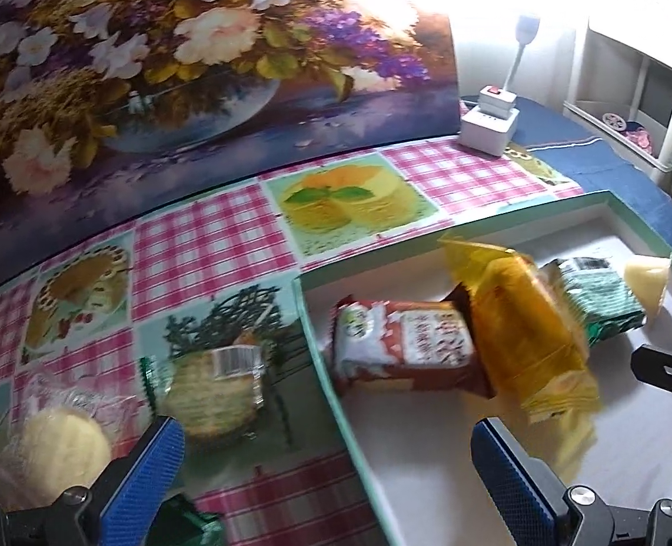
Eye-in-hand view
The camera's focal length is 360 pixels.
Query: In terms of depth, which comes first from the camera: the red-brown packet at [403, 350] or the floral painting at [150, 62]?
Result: The red-brown packet.
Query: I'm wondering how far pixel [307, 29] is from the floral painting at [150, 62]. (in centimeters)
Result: 14.3 centimeters.
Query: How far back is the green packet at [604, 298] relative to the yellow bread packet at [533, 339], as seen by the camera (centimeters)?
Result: 2.3 centimeters.
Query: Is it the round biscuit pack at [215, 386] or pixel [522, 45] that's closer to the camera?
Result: The round biscuit pack at [215, 386].
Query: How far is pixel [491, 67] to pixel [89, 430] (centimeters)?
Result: 64.3 centimeters.
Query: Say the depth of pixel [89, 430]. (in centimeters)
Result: 14.2 centimeters.
